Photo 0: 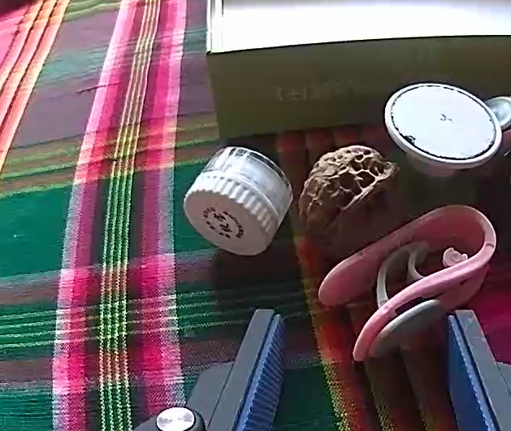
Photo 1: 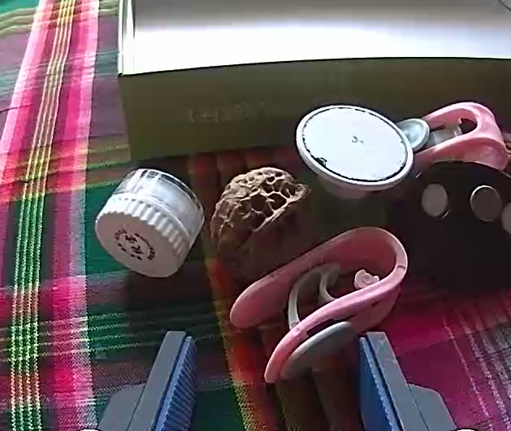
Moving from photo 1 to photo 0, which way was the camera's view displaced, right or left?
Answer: left
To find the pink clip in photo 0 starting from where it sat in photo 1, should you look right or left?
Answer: right
